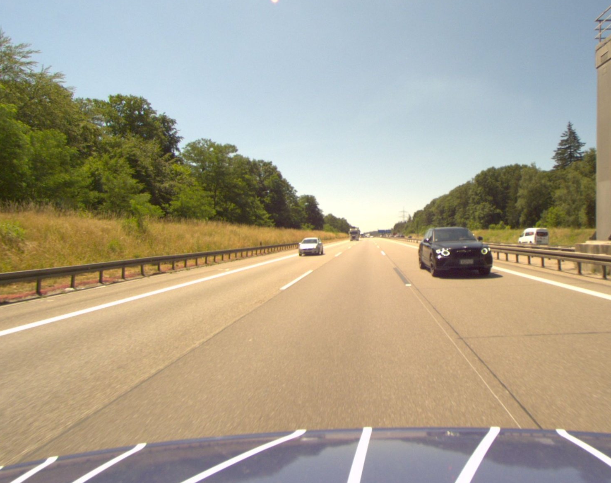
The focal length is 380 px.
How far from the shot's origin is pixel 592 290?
870 cm

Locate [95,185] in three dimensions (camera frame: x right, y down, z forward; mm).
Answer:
(-19282, -5315, 39614)

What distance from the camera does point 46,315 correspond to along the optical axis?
1026 centimetres

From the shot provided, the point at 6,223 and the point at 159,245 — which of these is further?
the point at 159,245

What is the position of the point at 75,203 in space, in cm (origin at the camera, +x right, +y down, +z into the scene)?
(-1708, -292, 3237)

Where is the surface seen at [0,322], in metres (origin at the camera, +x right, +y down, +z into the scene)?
(-6.61, 1.80, 9.71)

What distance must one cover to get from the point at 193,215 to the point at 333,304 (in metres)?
42.3

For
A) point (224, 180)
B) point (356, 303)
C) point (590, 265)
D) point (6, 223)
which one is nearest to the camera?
point (356, 303)

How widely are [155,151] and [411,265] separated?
45.1 meters

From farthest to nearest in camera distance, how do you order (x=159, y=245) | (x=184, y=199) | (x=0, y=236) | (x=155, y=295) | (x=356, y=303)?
1. (x=184, y=199)
2. (x=159, y=245)
3. (x=0, y=236)
4. (x=155, y=295)
5. (x=356, y=303)

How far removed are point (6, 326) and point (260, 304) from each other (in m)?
5.11

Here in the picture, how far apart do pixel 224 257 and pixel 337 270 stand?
12461 mm

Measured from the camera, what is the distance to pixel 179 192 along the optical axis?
5453 centimetres

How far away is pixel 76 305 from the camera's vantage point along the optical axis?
11725 millimetres

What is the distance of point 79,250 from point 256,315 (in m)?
13.5

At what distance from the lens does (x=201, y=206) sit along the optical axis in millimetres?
48931

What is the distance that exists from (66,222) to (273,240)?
2797 centimetres

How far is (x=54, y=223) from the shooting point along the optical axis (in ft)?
64.7

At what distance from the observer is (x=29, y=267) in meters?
14.9

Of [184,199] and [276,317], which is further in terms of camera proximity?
[184,199]

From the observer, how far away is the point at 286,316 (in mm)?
8077

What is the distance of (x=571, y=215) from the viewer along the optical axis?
69180mm

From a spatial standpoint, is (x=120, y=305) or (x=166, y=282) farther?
(x=166, y=282)
